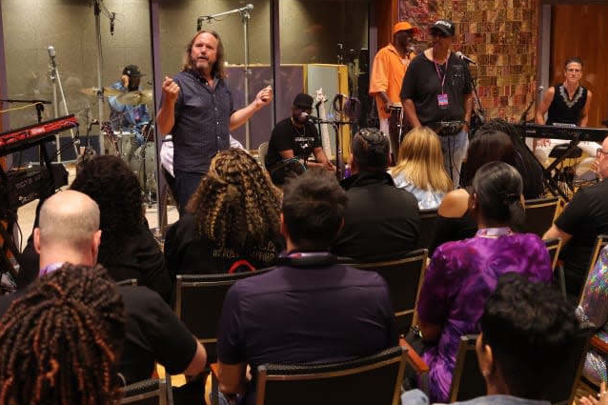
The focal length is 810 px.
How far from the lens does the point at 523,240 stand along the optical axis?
2902 millimetres

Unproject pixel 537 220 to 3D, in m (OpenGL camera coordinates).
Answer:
(1.34, -0.10, -4.65)

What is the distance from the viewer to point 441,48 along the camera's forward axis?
22.0 feet

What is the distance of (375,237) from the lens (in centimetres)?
356

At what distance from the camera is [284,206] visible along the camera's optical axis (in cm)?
259

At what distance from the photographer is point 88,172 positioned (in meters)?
3.27

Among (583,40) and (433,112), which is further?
(583,40)

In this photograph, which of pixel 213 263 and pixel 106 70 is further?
pixel 106 70

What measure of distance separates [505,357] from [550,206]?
3148 millimetres

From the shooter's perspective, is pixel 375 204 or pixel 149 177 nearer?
pixel 375 204

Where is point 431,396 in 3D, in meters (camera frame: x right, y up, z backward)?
(0.46, -0.70, -2.92)

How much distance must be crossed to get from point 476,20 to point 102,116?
4.60 meters

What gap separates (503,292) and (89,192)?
198 centimetres

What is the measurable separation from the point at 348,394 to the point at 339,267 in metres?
0.38

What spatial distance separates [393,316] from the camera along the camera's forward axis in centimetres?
260

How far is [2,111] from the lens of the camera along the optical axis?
592cm

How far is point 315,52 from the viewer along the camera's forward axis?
341 inches

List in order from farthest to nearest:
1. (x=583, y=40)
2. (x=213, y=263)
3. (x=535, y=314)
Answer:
1. (x=583, y=40)
2. (x=213, y=263)
3. (x=535, y=314)

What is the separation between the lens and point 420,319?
2.99 metres

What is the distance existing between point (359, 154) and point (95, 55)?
3.92 metres

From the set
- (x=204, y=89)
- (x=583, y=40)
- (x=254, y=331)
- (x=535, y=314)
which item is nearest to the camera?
(x=535, y=314)

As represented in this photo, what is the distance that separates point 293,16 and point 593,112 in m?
5.79

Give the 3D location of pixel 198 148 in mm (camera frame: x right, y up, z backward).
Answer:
(-695, 360, -5328)
